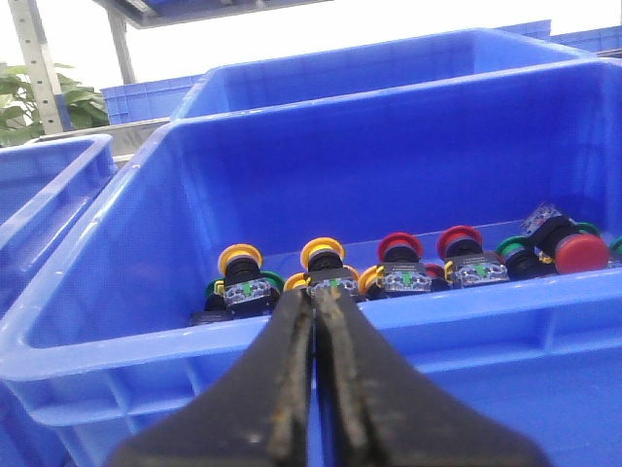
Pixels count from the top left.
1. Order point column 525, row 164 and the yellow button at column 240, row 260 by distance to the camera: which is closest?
The yellow button at column 240, row 260
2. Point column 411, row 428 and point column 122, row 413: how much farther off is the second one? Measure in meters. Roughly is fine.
0.12 metres
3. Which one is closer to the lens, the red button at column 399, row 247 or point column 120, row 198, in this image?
Point column 120, row 198
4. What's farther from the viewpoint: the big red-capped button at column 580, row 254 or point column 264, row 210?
Point column 264, row 210
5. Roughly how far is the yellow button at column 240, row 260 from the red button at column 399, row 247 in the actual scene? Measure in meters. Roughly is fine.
0.13 metres
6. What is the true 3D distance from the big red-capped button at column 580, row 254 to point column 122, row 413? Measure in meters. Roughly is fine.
0.33 metres
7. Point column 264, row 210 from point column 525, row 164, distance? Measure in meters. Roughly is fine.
0.27 metres
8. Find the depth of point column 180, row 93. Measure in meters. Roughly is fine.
1.46 metres
